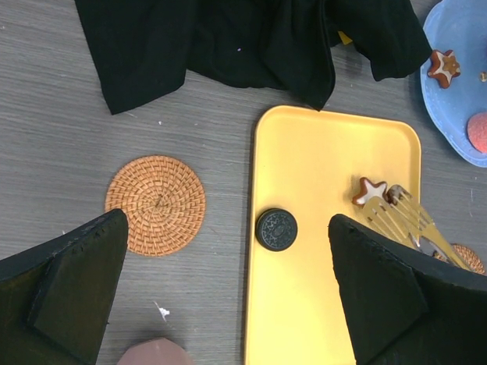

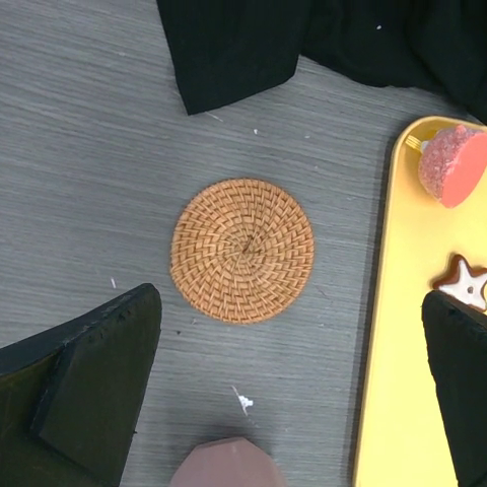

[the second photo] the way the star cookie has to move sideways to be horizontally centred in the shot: left.
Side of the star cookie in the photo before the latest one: right.
